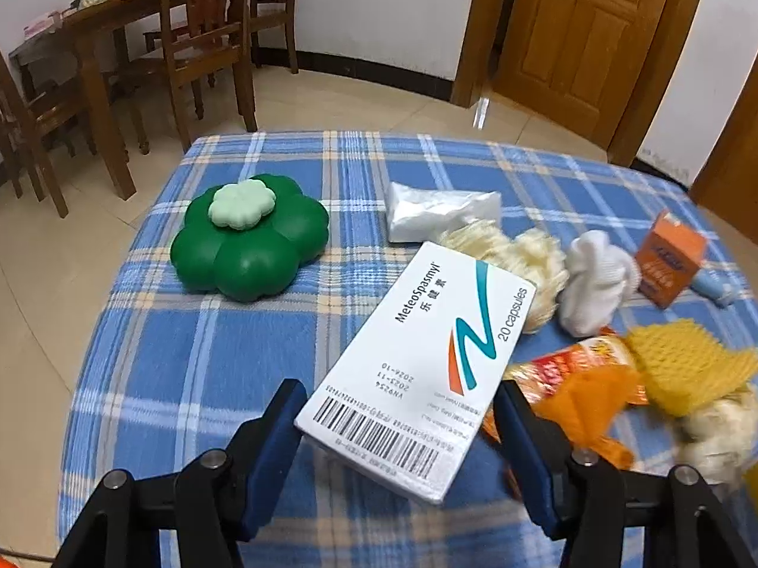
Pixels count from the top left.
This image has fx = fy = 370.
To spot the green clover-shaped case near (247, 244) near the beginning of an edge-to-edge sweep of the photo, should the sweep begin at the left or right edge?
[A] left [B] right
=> A
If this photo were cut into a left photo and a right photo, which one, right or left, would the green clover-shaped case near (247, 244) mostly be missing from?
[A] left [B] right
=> B
